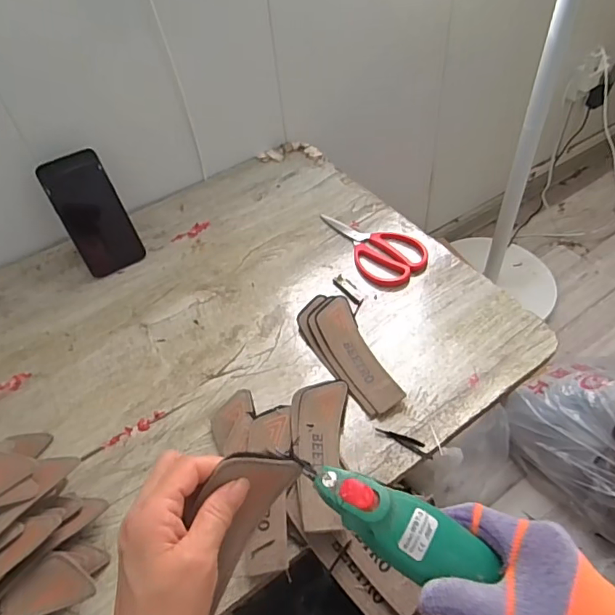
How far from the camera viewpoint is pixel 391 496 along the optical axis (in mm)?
297

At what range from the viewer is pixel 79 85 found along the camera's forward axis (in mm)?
682

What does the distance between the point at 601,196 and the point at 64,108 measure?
166.0 cm

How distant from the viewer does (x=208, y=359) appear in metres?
0.625

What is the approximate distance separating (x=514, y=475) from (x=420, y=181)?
73.1 cm

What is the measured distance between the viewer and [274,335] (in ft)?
2.106

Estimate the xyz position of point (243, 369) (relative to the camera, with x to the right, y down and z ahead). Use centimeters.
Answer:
(-7.8, 7.6, 61.0)

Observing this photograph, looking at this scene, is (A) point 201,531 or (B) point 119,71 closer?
(A) point 201,531

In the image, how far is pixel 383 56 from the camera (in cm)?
99.4

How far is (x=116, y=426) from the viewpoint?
1.878 ft

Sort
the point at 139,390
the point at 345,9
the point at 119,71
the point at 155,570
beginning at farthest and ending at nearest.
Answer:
the point at 345,9 > the point at 119,71 > the point at 139,390 > the point at 155,570

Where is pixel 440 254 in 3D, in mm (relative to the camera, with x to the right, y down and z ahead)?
(194, -77, 713)

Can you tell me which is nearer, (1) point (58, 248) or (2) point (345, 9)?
(1) point (58, 248)

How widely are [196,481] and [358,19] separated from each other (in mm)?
902

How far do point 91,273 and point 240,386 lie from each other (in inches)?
12.50

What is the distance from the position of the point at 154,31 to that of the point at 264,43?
194mm

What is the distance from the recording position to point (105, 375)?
0.624 metres

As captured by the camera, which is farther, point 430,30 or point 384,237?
point 430,30

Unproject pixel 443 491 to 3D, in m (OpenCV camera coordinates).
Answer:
(0.255, 0.345, 0.927)

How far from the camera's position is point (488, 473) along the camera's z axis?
3.222ft

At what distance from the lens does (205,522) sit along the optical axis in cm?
29.9

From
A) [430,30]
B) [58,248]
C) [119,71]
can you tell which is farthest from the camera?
[430,30]

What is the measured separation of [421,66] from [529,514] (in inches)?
37.69
